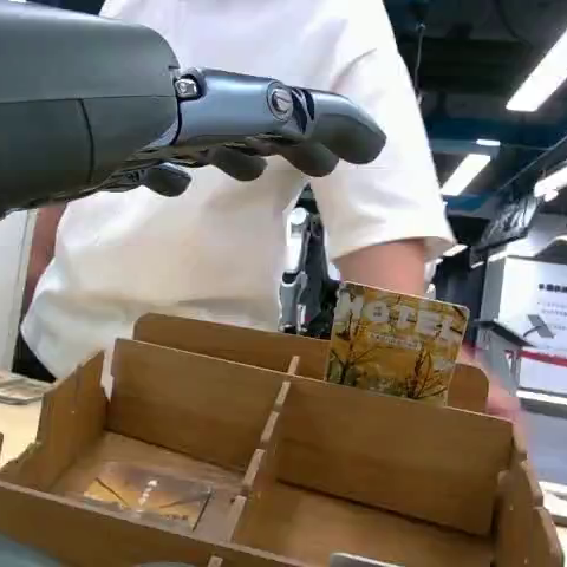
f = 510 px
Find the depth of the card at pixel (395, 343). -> The camera is 22.2 centimeters from the card at pixel (395, 343).
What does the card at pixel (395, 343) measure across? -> That'd be about 5.4 centimeters.
